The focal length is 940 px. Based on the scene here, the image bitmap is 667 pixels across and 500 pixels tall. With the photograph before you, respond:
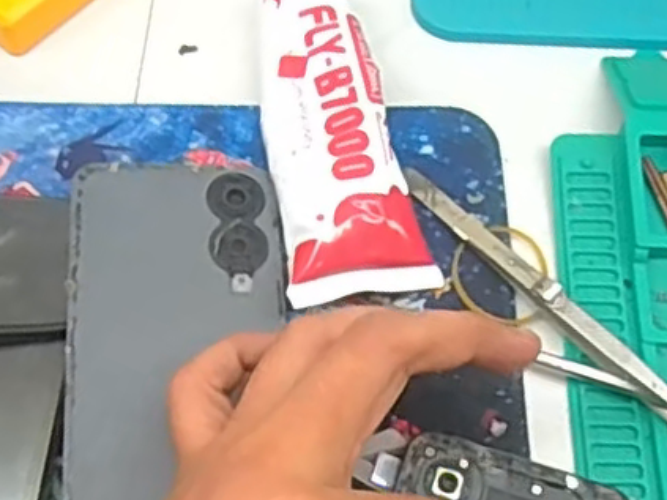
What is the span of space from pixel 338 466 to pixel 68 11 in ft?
0.80

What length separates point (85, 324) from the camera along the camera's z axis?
1.024ft

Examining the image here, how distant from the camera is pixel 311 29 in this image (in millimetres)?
351

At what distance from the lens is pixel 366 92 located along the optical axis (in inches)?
13.33

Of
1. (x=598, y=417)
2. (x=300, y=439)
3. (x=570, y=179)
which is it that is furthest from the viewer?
(x=570, y=179)

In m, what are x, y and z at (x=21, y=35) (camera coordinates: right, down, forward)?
(-0.127, -0.088, 0.381)

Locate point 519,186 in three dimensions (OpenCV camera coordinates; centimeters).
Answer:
(7.2, -2.5, 36.2)

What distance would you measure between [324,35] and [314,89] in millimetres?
22

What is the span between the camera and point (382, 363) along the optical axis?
0.25m

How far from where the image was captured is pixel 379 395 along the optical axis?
0.25 m

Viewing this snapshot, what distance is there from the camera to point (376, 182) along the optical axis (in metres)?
0.33

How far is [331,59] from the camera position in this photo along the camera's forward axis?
0.34 metres

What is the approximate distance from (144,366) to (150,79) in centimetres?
13.3

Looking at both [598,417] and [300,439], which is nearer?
[300,439]

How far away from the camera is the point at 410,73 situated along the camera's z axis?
15.00 inches

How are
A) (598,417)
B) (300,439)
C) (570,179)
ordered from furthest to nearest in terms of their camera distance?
(570,179), (598,417), (300,439)

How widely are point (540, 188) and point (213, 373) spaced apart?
0.15 meters

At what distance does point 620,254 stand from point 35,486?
21.7cm

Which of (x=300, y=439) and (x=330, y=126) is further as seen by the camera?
(x=330, y=126)

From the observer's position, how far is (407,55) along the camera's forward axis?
38.6cm

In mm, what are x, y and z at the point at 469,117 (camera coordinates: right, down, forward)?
(55, -54, 374)

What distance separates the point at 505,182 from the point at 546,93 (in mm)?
48
